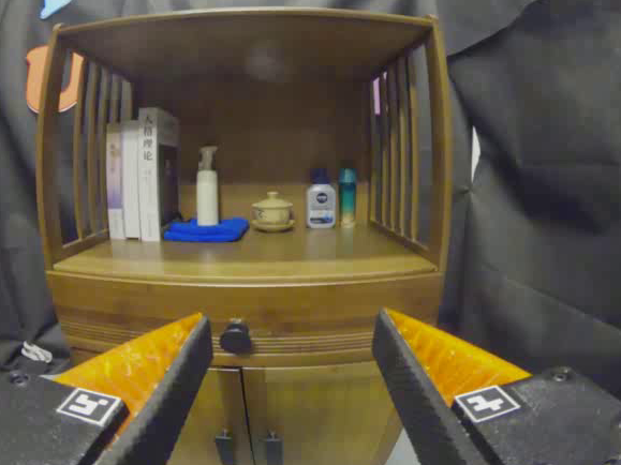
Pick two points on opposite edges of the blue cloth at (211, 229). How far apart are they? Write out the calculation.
True span ≈ 14.7 cm
Endpoints: (167, 229), (246, 229)
Apparent span = 246 - 167 = 79 px
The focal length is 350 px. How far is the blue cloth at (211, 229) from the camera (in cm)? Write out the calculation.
Depth = focal length * true span / apparent span = 350 * 14.7 / 79 = 65.1 cm
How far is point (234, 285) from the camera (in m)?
0.396
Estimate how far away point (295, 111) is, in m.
0.751
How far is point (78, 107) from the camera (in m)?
0.475
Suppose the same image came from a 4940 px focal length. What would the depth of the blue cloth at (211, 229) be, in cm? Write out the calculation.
Depth = focal length * true span / apparent span = 4940 * 14.7 / 79 = 919.2 cm
